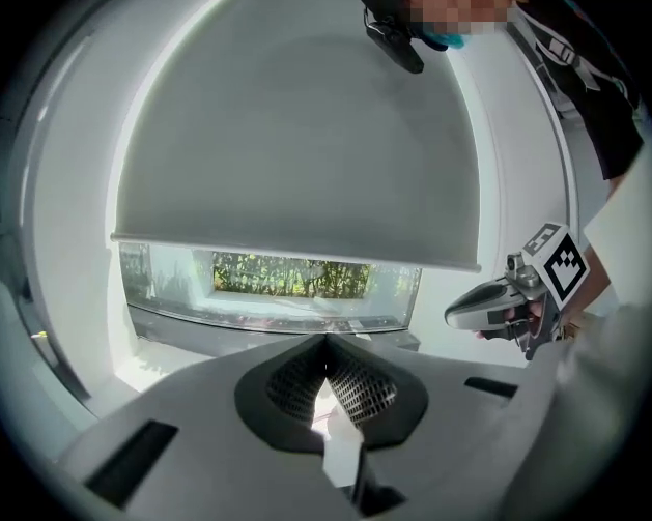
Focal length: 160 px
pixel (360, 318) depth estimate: 553 mm
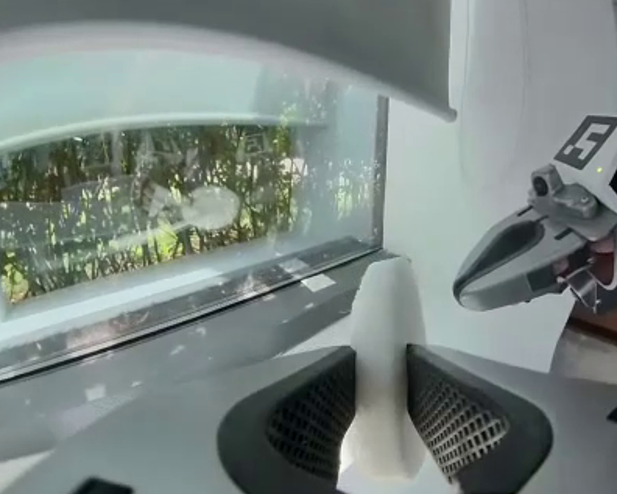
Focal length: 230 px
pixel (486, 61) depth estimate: 231 mm
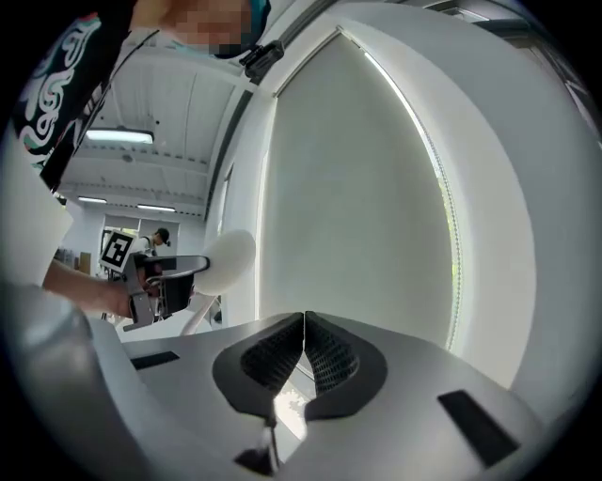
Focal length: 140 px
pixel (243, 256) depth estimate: 225 mm
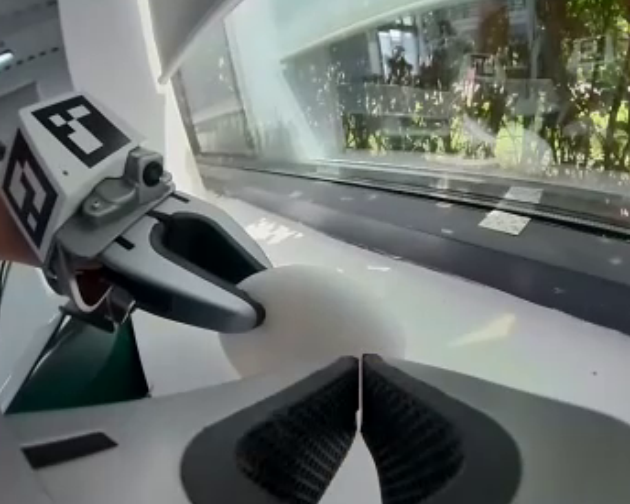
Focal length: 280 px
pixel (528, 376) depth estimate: 159 mm
